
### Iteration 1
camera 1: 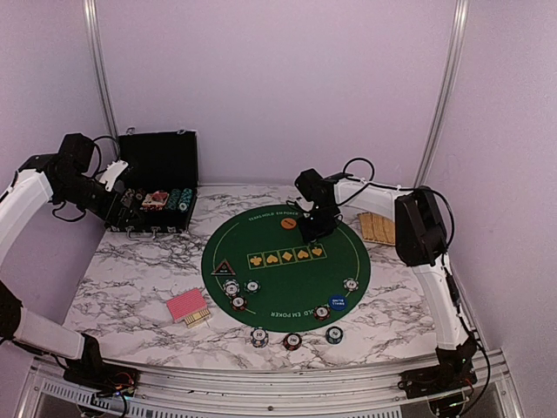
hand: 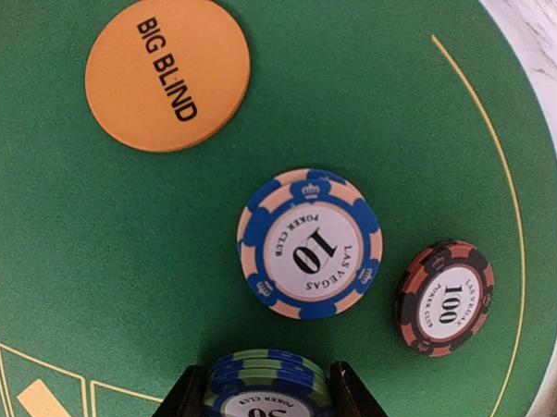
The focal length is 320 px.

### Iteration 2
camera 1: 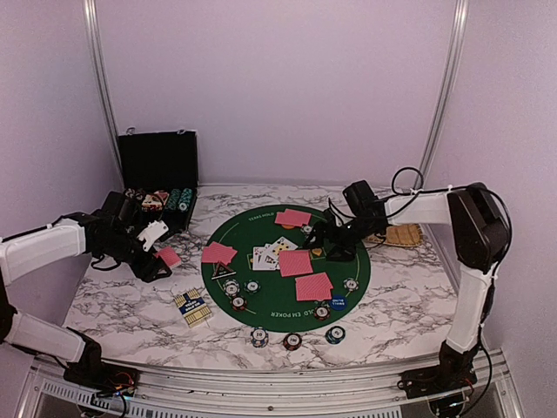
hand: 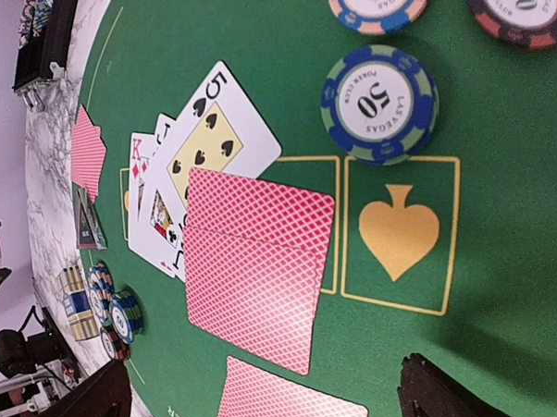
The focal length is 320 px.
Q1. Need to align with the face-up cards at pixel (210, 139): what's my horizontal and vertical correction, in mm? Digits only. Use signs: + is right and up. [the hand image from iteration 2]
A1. (-28, +55)

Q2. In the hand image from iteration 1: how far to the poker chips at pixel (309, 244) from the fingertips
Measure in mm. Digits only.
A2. 47

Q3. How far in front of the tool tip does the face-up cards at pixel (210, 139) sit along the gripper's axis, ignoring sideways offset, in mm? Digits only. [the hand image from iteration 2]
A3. 101

